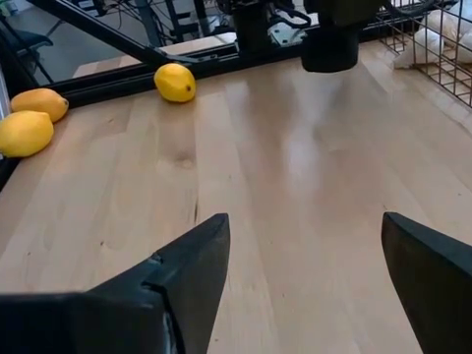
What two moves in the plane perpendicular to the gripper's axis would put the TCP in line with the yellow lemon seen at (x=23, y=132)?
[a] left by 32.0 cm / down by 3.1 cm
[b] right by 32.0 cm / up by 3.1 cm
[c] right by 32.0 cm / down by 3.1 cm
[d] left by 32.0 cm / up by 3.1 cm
[a] left by 32.0 cm / down by 3.1 cm
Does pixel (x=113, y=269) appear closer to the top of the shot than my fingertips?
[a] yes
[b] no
[b] no
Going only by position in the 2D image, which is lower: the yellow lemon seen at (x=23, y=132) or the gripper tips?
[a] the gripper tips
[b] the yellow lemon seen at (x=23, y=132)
[a] the gripper tips
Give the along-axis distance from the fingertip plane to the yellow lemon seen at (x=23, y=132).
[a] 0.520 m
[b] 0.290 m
[b] 0.290 m
